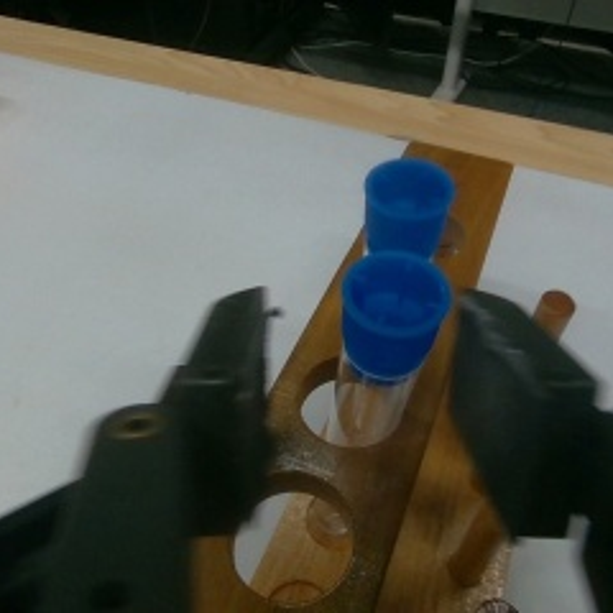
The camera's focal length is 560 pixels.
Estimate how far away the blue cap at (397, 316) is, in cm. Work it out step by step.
Actual span ≈ 1.7 cm
Endpoints: (397, 254), (397, 376)
Span in the image = 376 − 254 = 122 px
Depth = focal length × actual span / span in the image = 560 × 1.7 / 122 = 7.8 cm
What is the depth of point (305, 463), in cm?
10.3
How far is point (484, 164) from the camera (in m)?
0.176
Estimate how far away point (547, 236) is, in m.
0.282
